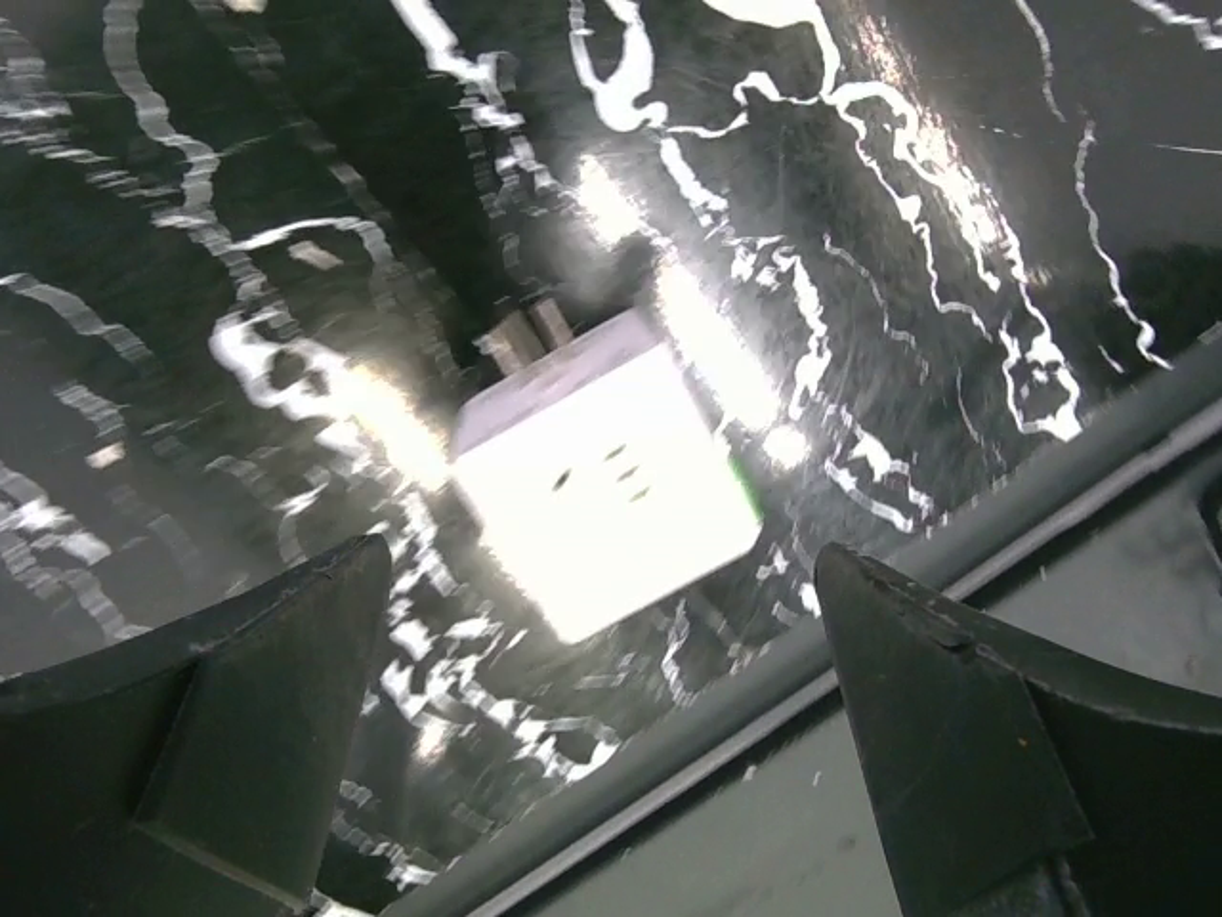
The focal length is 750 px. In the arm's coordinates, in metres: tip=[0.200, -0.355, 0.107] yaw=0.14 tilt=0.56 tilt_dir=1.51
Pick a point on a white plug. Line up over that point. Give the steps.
White plug: pixel (592, 469)
Going straight down, the gripper lands at: (587, 499)
Gap right in the picture: about 0.001 m
Gap up in the picture: about 0.008 m
Picture right, in the arm's axes = (cos(yaw), sin(yaw)) = (cos(0.14), sin(0.14)) = (0.990, 0.140)
Picture up, in the arm's axes = (-sin(yaw), cos(yaw)) = (-0.140, 0.990)
Move = gap right * picture right + gap up * picture up = 0.001 * (0.990, 0.140) + 0.008 * (-0.140, 0.990) = (0.000, 0.008) m
Goal = tip + move = (0.200, -0.355) + (0.000, 0.008) = (0.200, -0.347) m
Distance to move = sqrt(0.000^2 + 0.008^2) = 0.008 m
Already lined up (within 0.02 m)? 0.008 < 0.02, so yes
